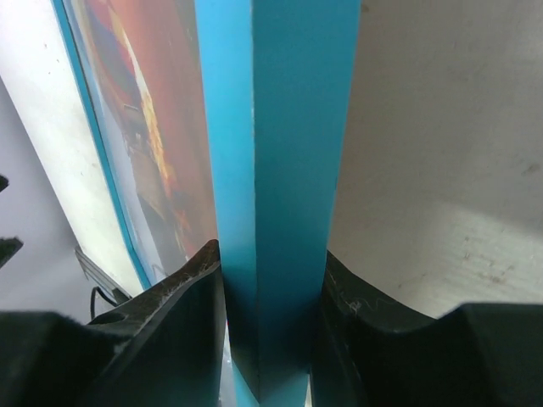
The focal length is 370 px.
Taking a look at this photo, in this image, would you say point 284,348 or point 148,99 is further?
point 148,99

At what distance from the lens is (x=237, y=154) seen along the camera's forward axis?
0.252 ft

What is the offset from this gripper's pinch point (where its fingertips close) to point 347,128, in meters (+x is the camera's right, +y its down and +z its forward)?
(0.038, -0.053, 0.024)

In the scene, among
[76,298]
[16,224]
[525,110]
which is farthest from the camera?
[76,298]

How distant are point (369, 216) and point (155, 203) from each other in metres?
0.252

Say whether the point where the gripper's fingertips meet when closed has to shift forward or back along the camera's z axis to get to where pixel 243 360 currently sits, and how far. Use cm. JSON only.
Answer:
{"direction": "back", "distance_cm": 3.4}

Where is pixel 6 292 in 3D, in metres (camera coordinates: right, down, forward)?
(-0.541, 0.181, 0.746)

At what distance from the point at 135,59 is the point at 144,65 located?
0.043 feet

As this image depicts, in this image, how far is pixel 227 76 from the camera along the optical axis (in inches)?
2.77

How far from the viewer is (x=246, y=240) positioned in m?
0.087

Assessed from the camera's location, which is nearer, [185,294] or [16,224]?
[185,294]

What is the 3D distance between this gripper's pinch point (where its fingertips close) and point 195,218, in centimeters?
18.3

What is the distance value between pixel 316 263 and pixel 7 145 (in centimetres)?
78.2

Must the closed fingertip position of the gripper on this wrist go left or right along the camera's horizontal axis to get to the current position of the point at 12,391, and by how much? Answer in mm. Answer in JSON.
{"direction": "left", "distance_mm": 20}

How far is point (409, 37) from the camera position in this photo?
135 mm

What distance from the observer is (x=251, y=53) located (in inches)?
2.44

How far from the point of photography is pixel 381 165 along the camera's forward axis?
0.169m

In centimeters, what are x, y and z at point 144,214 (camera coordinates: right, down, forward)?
(-14.2, 1.2, 41.3)

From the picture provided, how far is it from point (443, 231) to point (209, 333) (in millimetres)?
112

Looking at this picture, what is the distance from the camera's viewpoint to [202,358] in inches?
3.73

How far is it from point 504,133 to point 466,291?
7.6cm

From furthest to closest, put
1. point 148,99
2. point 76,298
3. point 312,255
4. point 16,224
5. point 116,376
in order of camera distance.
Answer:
1. point 76,298
2. point 16,224
3. point 148,99
4. point 312,255
5. point 116,376

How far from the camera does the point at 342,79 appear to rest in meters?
0.069

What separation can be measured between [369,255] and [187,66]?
0.158 m

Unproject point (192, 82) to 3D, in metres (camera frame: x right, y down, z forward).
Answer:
(-0.050, -0.076, 0.232)

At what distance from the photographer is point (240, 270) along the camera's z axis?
0.314ft

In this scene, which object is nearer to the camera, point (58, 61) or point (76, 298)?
point (58, 61)
